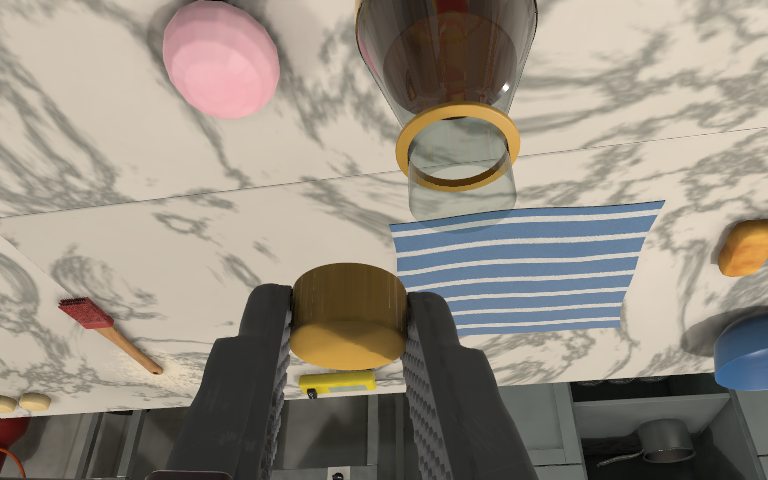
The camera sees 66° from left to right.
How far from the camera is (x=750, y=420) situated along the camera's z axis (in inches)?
75.53

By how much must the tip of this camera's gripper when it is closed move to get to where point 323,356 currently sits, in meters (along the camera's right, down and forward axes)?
(-0.006, 0.009, -0.005)

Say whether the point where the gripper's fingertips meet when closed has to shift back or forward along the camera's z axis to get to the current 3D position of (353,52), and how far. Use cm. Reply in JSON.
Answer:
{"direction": "forward", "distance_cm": 24.8}

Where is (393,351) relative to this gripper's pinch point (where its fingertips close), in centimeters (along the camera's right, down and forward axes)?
(1.2, 0.7, -0.8)

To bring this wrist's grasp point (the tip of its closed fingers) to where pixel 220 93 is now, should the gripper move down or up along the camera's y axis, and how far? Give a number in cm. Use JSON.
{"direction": "up", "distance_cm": 11.7}

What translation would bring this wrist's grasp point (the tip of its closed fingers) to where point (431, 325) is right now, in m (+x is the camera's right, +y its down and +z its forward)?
(0.021, -0.002, -0.020)

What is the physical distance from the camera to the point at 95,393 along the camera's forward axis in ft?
3.023

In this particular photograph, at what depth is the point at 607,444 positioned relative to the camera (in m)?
2.413

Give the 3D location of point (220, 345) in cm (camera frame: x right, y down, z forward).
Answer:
(-3.4, 2.2, 12.5)

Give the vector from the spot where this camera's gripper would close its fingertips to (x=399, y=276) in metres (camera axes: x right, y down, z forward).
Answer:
(0.027, 0.017, 0.480)

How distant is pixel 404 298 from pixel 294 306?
0.028 meters

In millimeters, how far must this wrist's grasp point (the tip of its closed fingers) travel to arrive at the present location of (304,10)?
282

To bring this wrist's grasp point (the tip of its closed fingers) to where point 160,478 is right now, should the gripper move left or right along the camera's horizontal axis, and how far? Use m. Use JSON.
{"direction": "left", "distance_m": 0.022}

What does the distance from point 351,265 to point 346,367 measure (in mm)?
32

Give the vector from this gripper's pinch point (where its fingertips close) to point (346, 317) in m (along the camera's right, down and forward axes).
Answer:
(0.001, -0.004, -0.022)

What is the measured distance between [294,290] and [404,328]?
0.030 meters

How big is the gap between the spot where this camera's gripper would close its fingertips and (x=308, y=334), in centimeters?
1.8

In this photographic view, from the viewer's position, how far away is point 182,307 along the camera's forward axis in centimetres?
70.1

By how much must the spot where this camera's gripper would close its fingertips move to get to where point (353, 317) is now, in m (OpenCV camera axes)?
(0.003, -0.004, -0.022)

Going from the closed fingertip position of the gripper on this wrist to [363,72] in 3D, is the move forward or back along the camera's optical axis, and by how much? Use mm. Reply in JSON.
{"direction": "forward", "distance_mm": 262}
